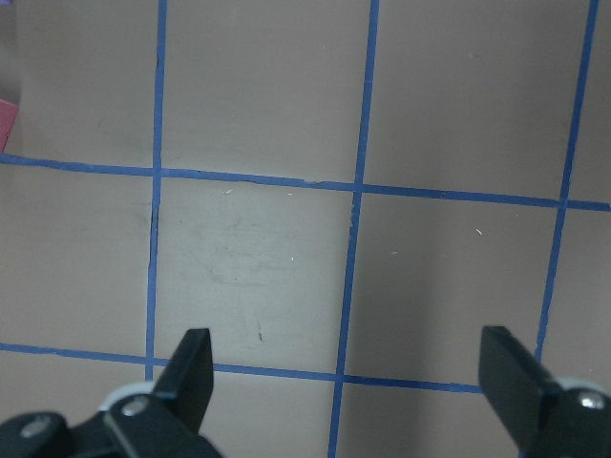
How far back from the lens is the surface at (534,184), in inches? Around 20.5 inches.
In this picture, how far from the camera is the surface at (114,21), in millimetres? Looks like 507 millimetres.
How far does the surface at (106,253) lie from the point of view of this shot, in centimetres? Somewhere near 54.3 centimetres.
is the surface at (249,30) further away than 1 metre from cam no
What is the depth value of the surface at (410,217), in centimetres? Roughly 52.8 centimetres from the viewpoint.
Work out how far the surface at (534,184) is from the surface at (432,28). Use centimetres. approx 21.4 centimetres
